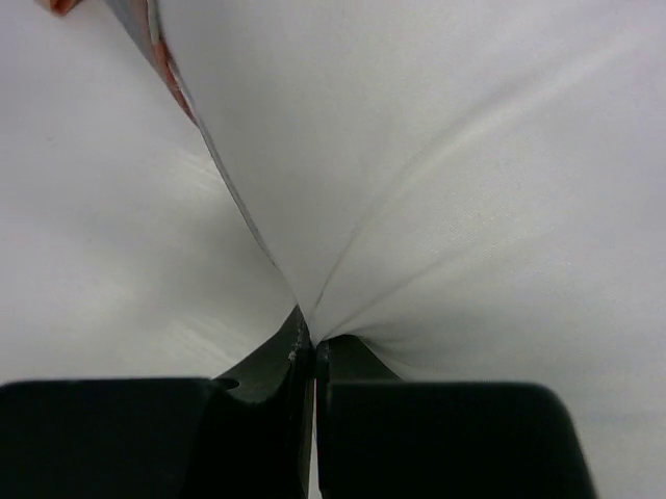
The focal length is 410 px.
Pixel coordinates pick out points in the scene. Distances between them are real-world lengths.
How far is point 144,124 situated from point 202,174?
2.26 inches

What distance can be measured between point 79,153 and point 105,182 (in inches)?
1.17

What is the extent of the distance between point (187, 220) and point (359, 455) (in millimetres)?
280

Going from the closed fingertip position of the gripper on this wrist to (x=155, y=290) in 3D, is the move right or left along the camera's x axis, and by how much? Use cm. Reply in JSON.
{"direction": "left", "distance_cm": 11.9}

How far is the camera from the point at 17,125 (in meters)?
0.296

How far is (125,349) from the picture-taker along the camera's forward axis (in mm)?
282

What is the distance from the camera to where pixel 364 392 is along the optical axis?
0.111 feet

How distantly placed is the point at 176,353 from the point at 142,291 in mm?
50

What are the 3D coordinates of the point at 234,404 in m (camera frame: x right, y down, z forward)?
(-0.010, 0.016, 0.042)

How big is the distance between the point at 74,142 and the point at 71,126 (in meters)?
0.013

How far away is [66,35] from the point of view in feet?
0.984

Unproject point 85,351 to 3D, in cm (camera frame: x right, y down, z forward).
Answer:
(-17.3, 6.9, 28.3)

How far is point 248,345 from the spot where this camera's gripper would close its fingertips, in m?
0.148

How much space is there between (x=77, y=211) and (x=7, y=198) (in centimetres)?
5.3

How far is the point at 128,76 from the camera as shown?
0.297m

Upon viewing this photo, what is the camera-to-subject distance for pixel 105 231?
0.289m

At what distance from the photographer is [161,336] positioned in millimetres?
282

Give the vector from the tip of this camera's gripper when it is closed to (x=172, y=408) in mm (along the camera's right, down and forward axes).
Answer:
(-8, -7, -116)

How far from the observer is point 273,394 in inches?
2.59

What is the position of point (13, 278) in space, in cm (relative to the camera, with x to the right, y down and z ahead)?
(-22.9, 1.8, 28.9)

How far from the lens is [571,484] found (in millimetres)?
29

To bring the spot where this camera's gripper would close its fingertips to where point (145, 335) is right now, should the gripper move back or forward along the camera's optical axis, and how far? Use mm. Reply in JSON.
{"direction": "forward", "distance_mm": 133}
